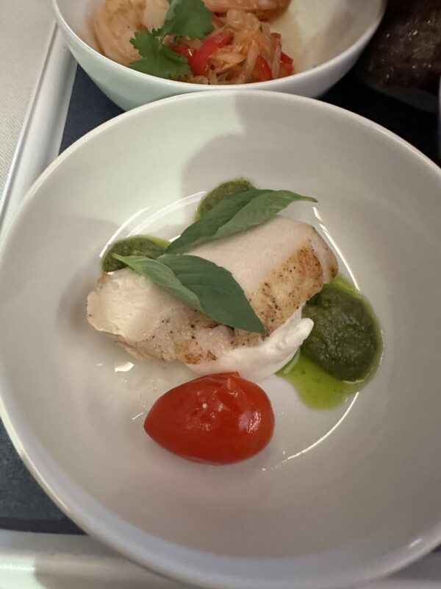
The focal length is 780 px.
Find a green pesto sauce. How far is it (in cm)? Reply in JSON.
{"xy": [336, 347], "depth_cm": 23.1}
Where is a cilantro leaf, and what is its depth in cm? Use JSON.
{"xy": [157, 57], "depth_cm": 25.9}
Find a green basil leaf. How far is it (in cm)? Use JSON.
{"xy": [200, 288], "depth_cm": 21.7}
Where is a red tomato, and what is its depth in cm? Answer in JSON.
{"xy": [213, 420], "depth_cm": 20.8}
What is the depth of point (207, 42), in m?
0.271
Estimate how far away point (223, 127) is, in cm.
24.9
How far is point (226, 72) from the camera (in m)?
0.271
